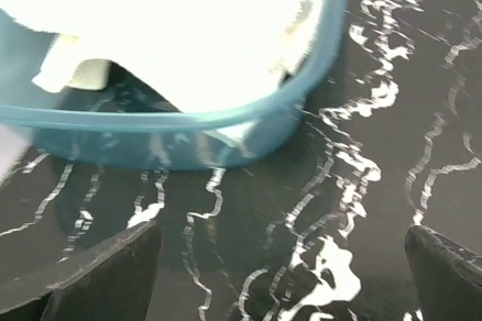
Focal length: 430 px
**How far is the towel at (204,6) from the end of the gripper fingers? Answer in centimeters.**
approximately 16.6 centimetres

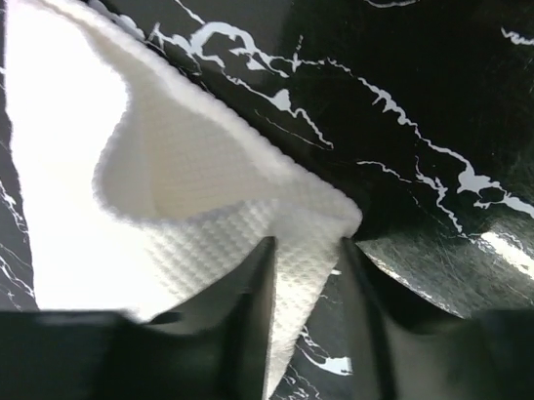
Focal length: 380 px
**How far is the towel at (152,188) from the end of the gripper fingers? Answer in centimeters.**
approximately 6.6 centimetres

